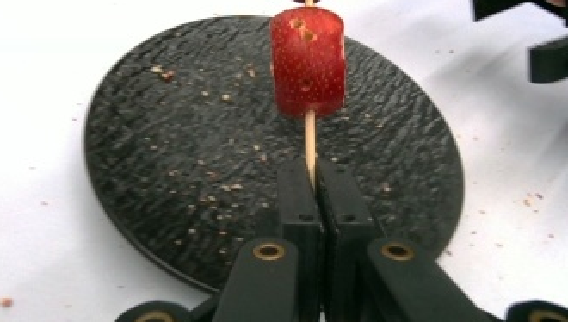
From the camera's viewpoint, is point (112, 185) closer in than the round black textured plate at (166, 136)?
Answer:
Yes
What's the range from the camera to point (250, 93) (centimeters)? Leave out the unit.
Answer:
23.9
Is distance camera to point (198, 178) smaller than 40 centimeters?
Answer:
Yes
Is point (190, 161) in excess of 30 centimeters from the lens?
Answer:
No
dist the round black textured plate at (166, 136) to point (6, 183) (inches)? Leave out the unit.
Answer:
3.2
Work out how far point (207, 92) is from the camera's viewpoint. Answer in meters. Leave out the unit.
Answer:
0.231
